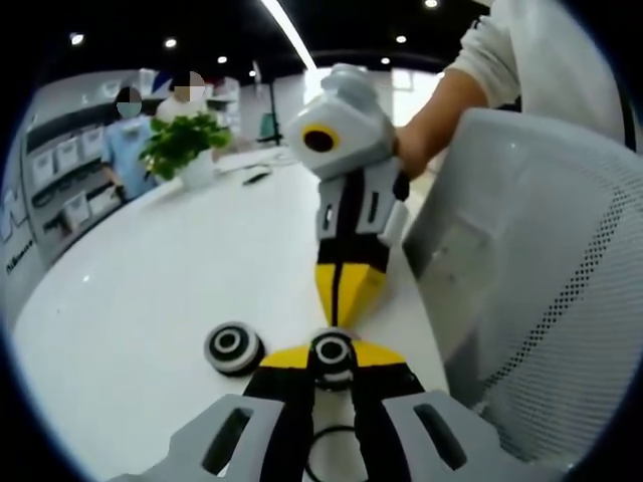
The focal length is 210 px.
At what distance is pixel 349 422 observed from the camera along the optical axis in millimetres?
94

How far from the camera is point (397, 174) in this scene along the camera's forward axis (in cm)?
14.3

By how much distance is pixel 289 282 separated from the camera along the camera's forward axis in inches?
8.10

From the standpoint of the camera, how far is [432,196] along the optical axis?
22.7 cm

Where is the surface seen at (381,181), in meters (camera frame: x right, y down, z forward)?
(0.040, -0.049, 0.149)

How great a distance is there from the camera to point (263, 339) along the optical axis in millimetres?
149

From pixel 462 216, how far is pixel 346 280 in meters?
0.144

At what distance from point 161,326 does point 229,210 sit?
0.292m

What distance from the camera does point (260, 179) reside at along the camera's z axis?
0.617m

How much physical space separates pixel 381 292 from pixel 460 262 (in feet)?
0.277

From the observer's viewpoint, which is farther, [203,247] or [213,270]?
[203,247]

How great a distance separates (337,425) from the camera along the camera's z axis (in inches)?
3.64

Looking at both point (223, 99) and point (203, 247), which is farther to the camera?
point (223, 99)

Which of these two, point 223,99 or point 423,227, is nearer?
point 423,227

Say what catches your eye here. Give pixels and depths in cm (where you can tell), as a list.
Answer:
- wheel (332, 351): 12.4 cm
- grey mesh chair (543, 272)

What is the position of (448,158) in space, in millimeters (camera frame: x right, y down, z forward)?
(139, -102, 202)

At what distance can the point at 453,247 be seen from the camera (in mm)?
193

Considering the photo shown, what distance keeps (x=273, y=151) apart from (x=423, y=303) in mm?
1431
